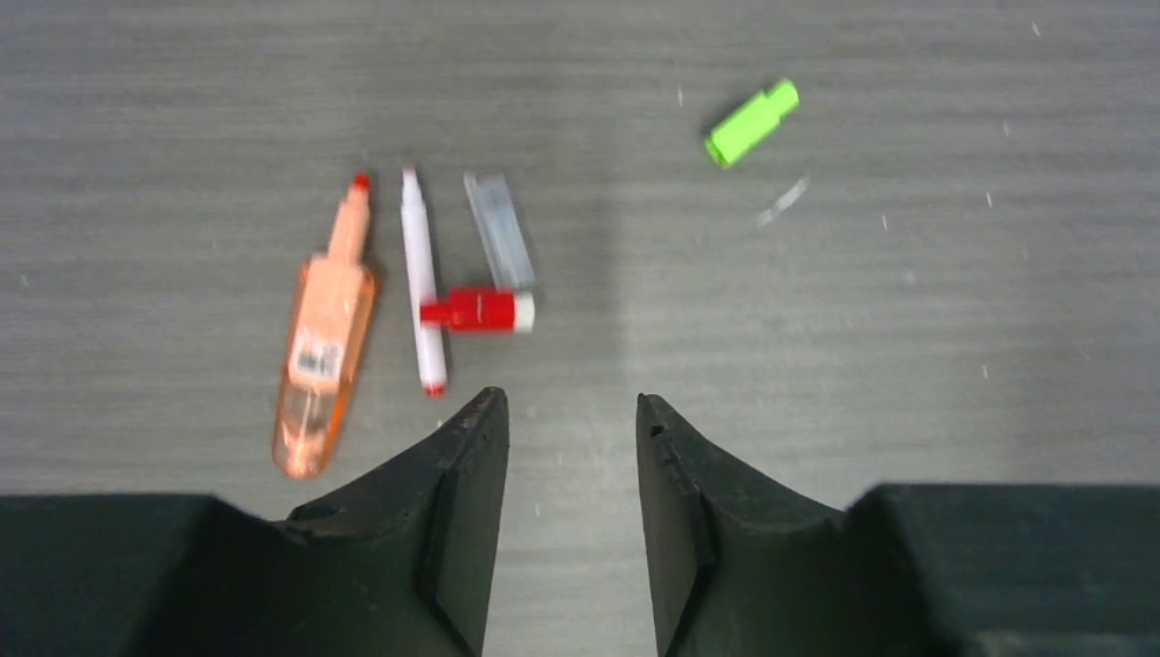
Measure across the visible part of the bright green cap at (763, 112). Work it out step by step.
Physical size ≈ 3.7 cm
Edge pixels: (711, 156), (794, 87)
Size in pixels = √((794 - 711)² + (156 - 87)²) = 108 px
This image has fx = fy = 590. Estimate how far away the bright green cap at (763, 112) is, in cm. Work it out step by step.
Depth = focal length × physical size / size in pixels = 590 × 3.7 / 108 = 20.2 cm
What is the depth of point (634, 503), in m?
0.245
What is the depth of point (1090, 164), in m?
0.229
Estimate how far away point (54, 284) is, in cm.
21.5
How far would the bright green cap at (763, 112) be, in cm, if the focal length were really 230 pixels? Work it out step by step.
Depth = focal length × physical size / size in pixels = 230 × 3.7 / 108 = 7.9 cm
